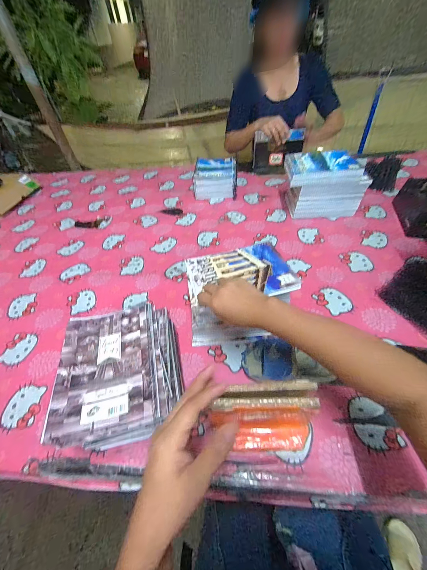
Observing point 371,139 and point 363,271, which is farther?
point 371,139

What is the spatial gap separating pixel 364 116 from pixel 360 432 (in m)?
1.838

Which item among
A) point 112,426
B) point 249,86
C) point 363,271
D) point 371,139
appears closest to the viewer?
point 112,426

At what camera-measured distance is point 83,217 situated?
943mm

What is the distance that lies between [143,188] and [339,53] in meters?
1.403

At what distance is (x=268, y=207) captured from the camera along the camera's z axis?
34.27 inches

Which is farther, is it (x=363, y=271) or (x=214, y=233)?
(x=214, y=233)

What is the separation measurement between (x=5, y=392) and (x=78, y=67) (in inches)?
98.90

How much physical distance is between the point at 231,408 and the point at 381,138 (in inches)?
82.57

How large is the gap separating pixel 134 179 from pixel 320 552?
1.340 metres

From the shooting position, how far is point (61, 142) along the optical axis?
4.563ft

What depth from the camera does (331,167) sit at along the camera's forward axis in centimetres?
71.5

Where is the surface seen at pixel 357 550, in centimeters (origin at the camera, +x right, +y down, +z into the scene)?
(23.3, 42.8, 38.5)

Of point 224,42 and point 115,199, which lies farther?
point 224,42

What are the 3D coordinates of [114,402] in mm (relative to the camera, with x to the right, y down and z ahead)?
(-141, 167, 340)

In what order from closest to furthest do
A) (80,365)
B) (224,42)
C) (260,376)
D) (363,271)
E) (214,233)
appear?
(80,365) → (260,376) → (363,271) → (214,233) → (224,42)

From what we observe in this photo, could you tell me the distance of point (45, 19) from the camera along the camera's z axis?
161.1 centimetres

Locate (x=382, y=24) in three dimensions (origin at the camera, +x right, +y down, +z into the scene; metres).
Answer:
(0.876, -1.354, 1.237)

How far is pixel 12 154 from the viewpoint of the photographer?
5.495ft

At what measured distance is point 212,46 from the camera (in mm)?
1372

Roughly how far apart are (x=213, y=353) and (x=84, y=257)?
549 millimetres

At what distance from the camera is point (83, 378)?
1.191 ft

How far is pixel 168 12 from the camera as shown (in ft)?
4.269
